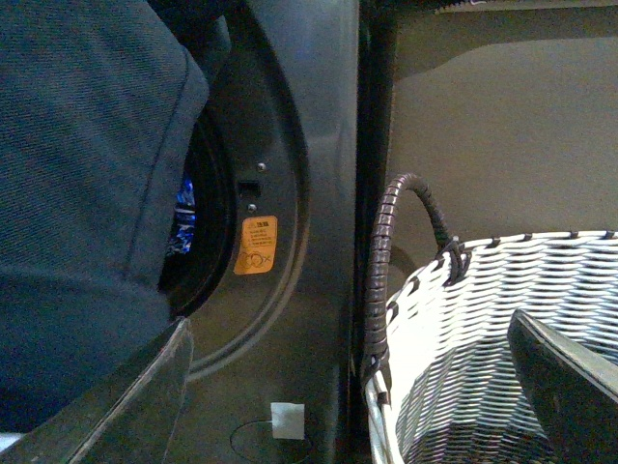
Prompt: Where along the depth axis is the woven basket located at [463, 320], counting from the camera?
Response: Around 36.1 cm.

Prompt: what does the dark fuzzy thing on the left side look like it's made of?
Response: It looks like some kind of dark blue fabric.

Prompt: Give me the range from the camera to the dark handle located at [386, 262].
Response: Roughly 20.0 cm.

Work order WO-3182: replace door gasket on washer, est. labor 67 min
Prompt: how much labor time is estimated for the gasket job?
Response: The estimate is 67 min of labor.

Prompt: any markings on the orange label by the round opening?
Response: Yes, it has small dark printed text and some simple line symbols near the bottom.

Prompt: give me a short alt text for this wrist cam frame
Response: A white and dark laundry-style basket next to a front-loading machine with its round opening partly hidden by dark cloth.

